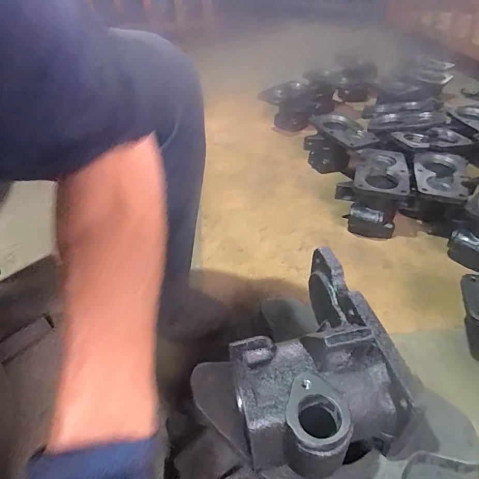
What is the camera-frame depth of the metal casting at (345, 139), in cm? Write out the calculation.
Opposite edges: (304, 141), (378, 141)
Real size across the line of sight ≈ 20.5 cm
Size in pixels = 378 - 304 = 74 px
Focal length ≈ 370 px
Depth = focal length * real size / size in pixels = 370 * 20.5 / 74 = 102.5 cm
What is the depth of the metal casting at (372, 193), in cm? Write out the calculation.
Opposite edges: (371, 148), (371, 238)
Real size across the line of sight ≈ 21.1 cm
Size in pixels = 238 - 148 = 90 px
Depth = focal length * real size / size in pixels = 370 * 21.1 / 90 = 86.7 cm
